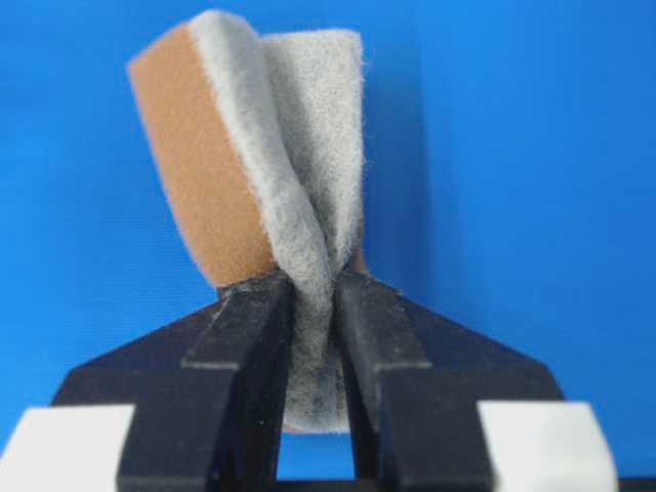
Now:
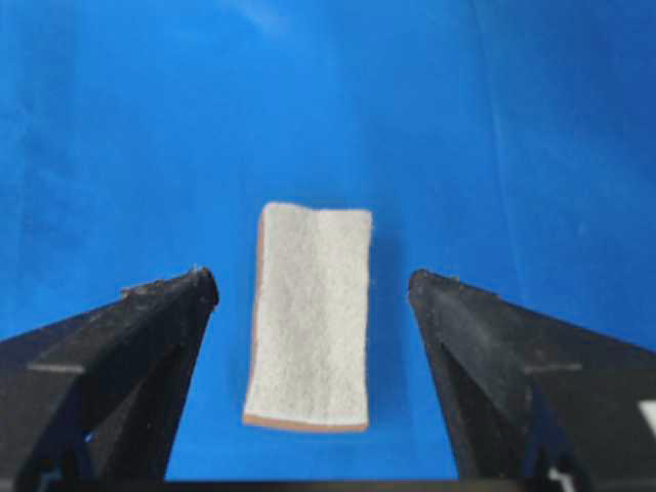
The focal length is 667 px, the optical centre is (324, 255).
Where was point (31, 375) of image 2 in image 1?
on the gripper
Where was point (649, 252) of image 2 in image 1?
out of view
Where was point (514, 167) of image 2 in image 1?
out of view
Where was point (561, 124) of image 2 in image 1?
out of view
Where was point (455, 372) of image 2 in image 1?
on the gripper
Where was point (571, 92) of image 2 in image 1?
out of view
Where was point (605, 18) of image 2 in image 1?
out of view
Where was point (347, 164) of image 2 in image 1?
out of view
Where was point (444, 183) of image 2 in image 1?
out of view
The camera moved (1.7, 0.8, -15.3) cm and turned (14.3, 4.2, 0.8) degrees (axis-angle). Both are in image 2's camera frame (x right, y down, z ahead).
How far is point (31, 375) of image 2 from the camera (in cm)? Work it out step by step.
In image 1: it moves with the camera, so can't triangulate
Depth by eye ≈ 8.4 cm
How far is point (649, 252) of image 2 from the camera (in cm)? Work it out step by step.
In image 1: out of view, so can't triangulate
Depth by eye ≈ 37.8 cm
